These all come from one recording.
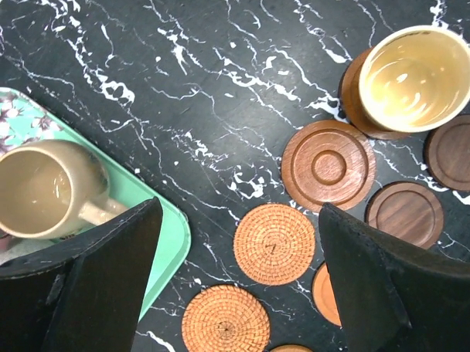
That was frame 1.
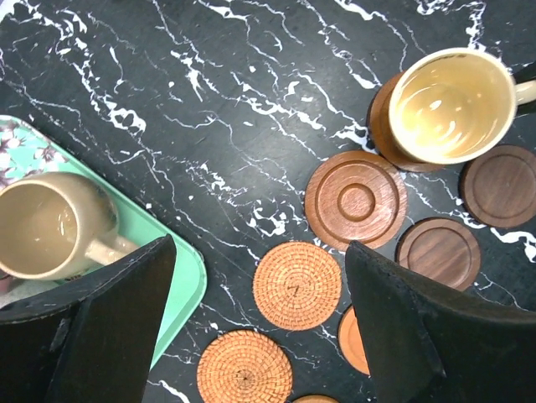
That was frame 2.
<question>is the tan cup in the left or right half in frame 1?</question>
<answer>right</answer>
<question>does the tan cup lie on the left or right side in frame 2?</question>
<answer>right</answer>
